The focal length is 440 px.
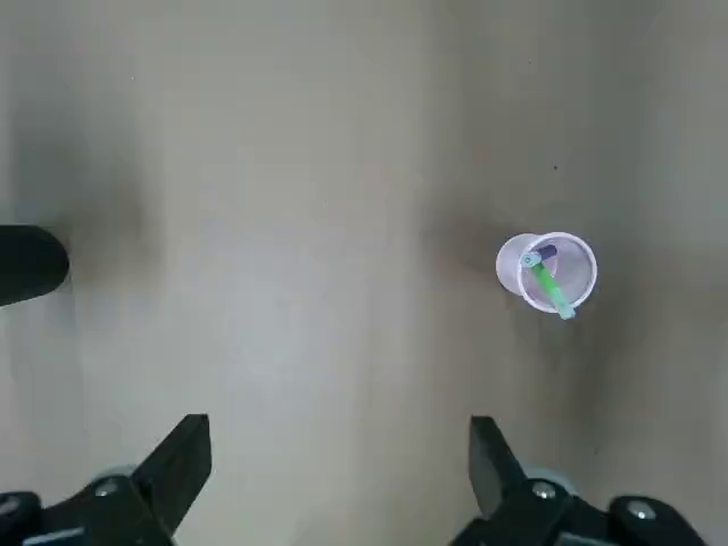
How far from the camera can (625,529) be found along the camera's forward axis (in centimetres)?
8.7

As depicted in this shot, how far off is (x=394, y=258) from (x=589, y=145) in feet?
0.96

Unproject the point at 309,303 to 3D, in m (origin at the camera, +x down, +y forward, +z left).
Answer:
(0.032, 0.596, 0.075)

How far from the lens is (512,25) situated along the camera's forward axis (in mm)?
546

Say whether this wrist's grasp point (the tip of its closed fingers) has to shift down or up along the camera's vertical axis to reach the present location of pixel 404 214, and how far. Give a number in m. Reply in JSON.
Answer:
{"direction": "up", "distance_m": 0.136}

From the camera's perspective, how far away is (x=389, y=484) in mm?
630

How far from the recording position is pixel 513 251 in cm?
53.0

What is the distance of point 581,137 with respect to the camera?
1.854 ft

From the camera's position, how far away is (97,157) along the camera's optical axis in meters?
0.57

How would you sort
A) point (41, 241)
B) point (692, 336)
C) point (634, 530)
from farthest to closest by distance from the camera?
point (692, 336) > point (41, 241) > point (634, 530)

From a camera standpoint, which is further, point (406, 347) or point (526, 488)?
point (406, 347)

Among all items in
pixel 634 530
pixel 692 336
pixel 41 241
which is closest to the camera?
pixel 634 530

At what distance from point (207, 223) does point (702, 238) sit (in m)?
0.66

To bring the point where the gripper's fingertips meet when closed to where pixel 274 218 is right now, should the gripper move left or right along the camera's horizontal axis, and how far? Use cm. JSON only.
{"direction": "left", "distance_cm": 11.2}

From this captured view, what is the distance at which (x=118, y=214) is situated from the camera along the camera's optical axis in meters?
0.58

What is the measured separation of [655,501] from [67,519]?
0.407 ft

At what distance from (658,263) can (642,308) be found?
0.211 feet

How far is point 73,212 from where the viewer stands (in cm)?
58.0

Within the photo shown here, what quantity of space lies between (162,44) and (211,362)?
41.6 centimetres

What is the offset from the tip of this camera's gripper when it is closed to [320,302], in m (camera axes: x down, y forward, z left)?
(-0.020, 0.440, 0.053)

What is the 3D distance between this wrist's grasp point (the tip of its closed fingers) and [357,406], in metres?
0.48

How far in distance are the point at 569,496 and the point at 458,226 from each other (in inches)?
19.97

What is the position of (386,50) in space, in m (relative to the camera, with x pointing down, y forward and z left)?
(-0.287, 0.551, -0.025)

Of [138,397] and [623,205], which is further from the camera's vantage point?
[138,397]

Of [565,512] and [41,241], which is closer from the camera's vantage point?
[565,512]

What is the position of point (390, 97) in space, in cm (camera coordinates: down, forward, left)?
(-23.1, 55.9, -3.1)

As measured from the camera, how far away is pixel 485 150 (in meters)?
0.57
